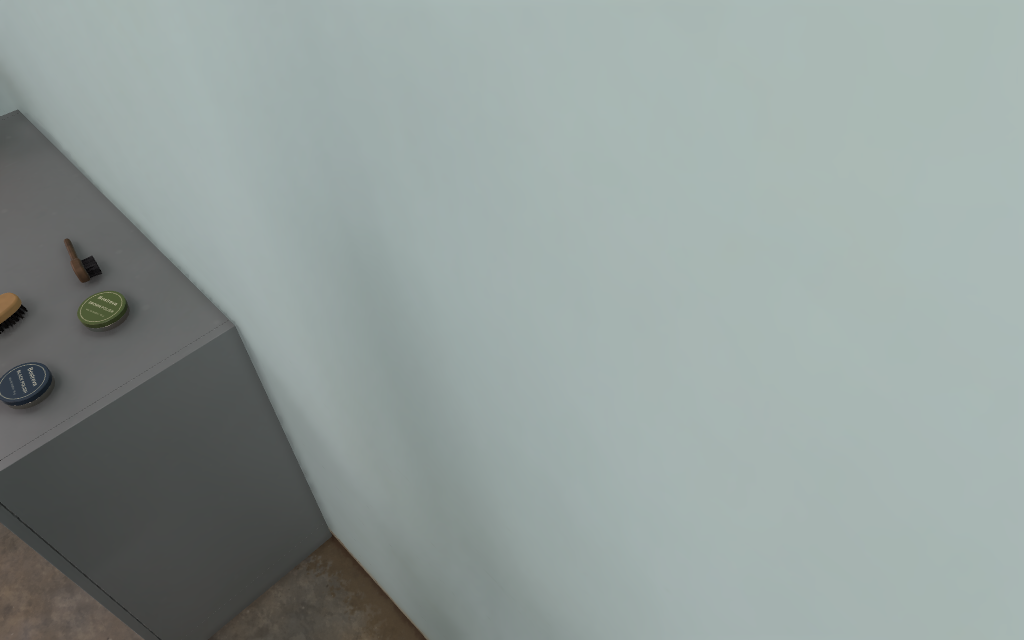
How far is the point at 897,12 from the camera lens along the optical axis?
210 mm

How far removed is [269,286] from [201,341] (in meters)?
0.336

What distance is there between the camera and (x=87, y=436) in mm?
1084

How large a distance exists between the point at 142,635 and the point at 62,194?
0.884 metres

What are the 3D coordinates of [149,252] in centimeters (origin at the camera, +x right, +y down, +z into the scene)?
(-64.8, -12.1, 129.4)

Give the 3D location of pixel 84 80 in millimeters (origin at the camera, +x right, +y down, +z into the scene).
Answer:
(-589, -330, 997)

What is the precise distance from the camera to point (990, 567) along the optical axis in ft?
0.991

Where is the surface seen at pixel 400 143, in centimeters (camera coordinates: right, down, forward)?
(-7.1, -11.3, 46.2)

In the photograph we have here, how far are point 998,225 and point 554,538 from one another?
0.507 metres

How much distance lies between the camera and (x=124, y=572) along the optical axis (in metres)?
1.305

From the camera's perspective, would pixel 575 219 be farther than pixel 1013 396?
Yes

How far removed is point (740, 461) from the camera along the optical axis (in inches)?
15.27

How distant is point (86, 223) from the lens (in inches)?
53.02

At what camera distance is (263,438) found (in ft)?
4.550

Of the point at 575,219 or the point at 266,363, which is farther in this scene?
the point at 266,363

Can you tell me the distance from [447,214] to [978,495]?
32.2cm

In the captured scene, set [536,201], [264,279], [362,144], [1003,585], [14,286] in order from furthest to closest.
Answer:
[14,286]
[264,279]
[362,144]
[536,201]
[1003,585]

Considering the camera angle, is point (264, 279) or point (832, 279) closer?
point (832, 279)

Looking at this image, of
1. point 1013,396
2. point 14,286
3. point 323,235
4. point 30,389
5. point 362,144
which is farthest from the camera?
point 14,286

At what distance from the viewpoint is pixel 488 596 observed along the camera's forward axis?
3.187ft

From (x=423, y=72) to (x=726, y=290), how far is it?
20.5 centimetres

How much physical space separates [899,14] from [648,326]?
0.649 ft

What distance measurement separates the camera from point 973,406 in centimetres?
26.5
